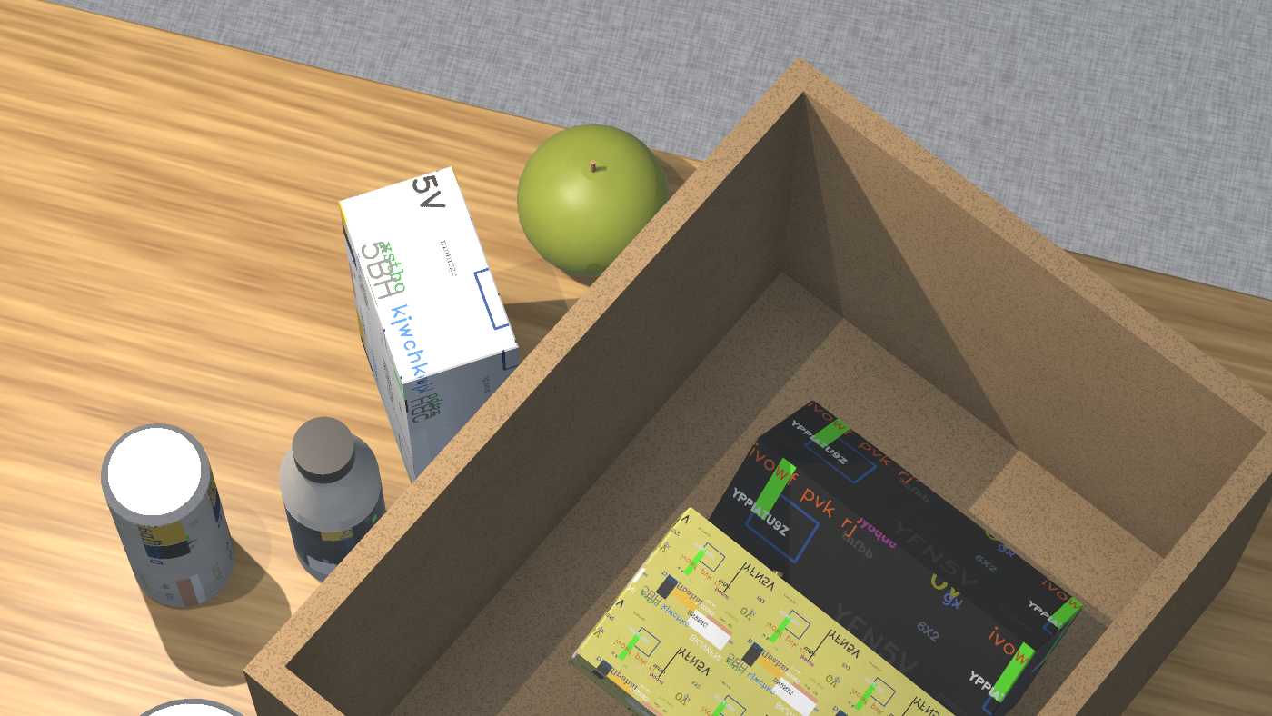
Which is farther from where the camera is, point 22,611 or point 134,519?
point 22,611

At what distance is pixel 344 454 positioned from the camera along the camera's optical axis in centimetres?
172.1

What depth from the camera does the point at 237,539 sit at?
1851 mm

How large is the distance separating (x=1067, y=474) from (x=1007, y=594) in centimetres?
11.5

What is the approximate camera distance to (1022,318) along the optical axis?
173.5 cm

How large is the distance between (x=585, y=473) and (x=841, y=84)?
38.10 inches

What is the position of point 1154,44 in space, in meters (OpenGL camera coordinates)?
(0.402, 0.243, -2.759)

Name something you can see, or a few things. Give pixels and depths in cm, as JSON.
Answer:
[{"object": "box", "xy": [426, 310], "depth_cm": 170.8}, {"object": "bottle", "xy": [329, 493], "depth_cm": 173.8}]

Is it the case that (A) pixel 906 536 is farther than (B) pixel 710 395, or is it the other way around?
(B) pixel 710 395

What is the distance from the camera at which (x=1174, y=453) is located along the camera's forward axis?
5.693ft

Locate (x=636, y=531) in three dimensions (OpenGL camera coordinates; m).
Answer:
(0.000, -0.090, -1.851)

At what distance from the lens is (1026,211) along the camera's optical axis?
2.70 metres

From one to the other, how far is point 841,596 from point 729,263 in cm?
17.7

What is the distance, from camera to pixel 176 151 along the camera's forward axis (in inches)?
76.15

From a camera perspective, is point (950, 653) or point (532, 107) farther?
point (532, 107)

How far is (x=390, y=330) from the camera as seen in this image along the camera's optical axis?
1704 mm

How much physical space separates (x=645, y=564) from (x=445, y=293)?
16.2 cm

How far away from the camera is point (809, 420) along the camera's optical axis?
180.6 centimetres
